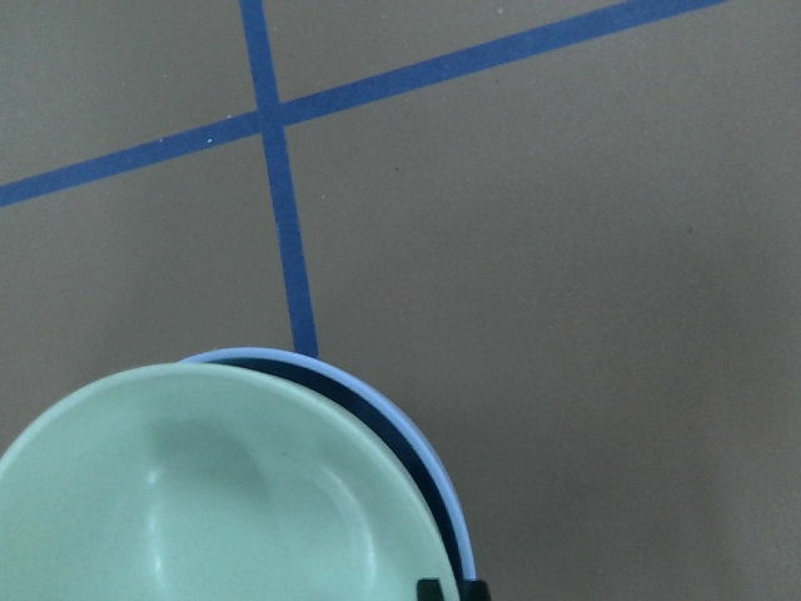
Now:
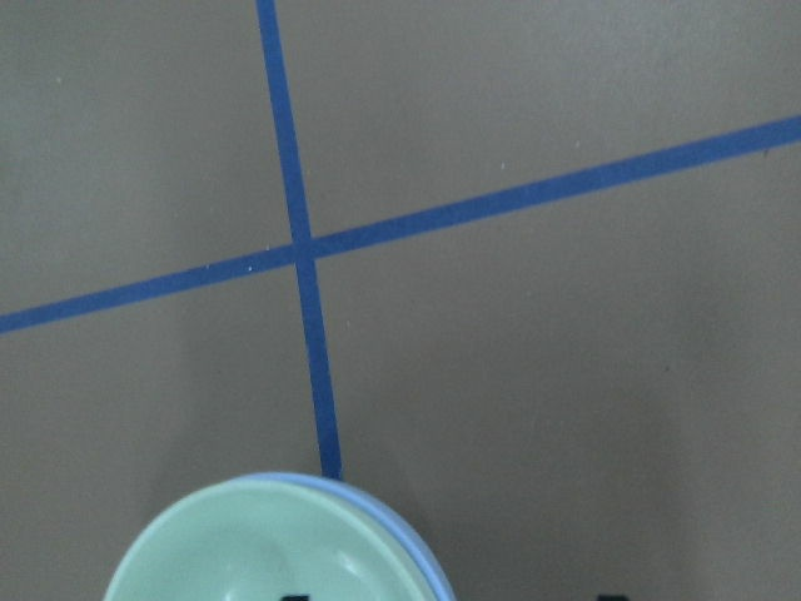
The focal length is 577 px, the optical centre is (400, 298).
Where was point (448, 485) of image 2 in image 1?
[439, 372]
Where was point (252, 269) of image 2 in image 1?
[212, 141]
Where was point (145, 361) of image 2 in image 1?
[92, 250]
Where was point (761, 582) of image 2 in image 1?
[794, 464]
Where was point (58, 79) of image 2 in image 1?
out of view
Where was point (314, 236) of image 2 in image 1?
[283, 100]
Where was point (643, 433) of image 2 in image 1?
[661, 304]
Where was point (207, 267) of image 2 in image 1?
[161, 141]
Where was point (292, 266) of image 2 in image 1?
[257, 135]
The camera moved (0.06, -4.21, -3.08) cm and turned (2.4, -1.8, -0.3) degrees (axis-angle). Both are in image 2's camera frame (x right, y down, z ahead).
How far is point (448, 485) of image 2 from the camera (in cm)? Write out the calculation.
In image 1: (439, 372)
Lens distortion: small
Without the rotation = (439, 372) rotated by (-2.4, 1.8, 0.3) degrees = (457, 397)
Disparity in y = 397 - 485 = -88 px
Pixels from centre = 397 - 298 = 99 px
Depth = (focal length * move down - pixels from centre * move ahead) / disparity = (577 * (-4.21) - 99 * (-3.08)) / (-88) = (-2429.17 - (-304.92)) / (-88) = -2124.25 / (-88) = 24.1 cm
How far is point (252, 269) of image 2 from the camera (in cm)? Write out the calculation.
In image 1: (212, 141)
Lens distortion: small
Without the rotation = (212, 141) rotated by (-2.4, 1.8, 0.3) degrees = (234, 167)
Disparity in y = 167 - 269 = -102 px
Pixels from centre = 167 - 298 = -131 px
Depth = (focal length * move down - pixels from centre * move ahead) / disparity = (577 * (-4.21) - (-131) * (-3.08)) / (-102) = (-2429.17 - 403.48) / (-102) = -2832.65 / (-102) = 27.8 cm
